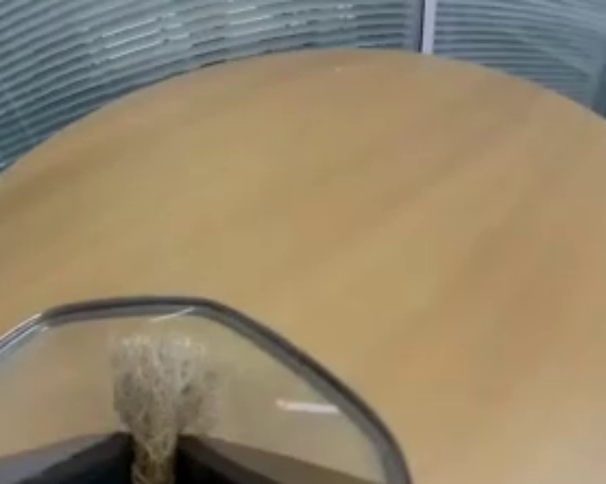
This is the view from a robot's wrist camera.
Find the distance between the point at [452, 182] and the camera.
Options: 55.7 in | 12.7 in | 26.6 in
12.7 in
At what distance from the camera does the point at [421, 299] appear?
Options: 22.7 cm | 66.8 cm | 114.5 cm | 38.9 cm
22.7 cm
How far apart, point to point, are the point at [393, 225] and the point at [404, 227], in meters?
0.008 m.
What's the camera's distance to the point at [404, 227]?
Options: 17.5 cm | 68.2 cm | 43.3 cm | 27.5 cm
27.5 cm
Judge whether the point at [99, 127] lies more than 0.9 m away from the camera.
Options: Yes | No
No
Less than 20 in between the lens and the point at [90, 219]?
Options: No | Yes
Yes
